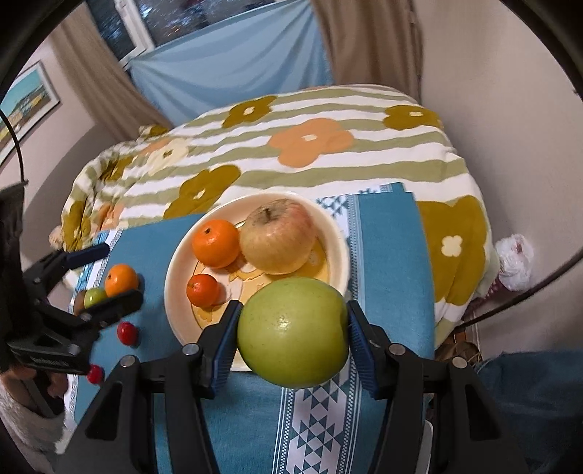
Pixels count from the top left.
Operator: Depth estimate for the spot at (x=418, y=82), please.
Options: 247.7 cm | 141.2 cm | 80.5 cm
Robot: 80.5 cm
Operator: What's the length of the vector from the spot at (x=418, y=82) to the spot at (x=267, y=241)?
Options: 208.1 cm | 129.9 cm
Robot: 129.9 cm
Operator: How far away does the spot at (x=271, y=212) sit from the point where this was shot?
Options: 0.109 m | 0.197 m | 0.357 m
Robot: 0.197 m
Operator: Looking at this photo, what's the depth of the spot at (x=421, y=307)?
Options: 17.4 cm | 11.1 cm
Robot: 17.4 cm
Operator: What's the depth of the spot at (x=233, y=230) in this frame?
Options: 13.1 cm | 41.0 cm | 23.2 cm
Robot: 23.2 cm
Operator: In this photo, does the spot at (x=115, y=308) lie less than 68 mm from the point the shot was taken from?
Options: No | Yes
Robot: No
